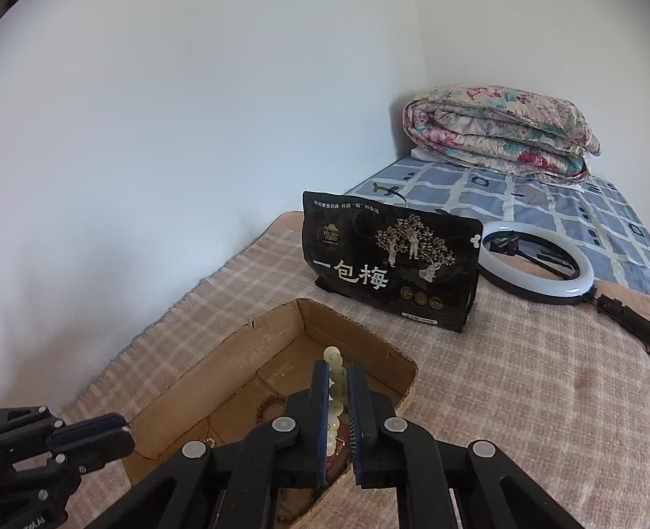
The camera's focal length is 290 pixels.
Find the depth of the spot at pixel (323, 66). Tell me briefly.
About 622 mm.
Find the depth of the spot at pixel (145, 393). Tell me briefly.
About 304 mm.
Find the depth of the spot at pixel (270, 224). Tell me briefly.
About 624 mm.
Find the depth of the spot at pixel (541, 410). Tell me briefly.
About 209 mm.
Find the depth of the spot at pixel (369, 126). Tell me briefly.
About 862 mm.
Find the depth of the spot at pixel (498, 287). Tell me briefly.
About 376 mm.
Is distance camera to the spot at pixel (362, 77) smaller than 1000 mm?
yes
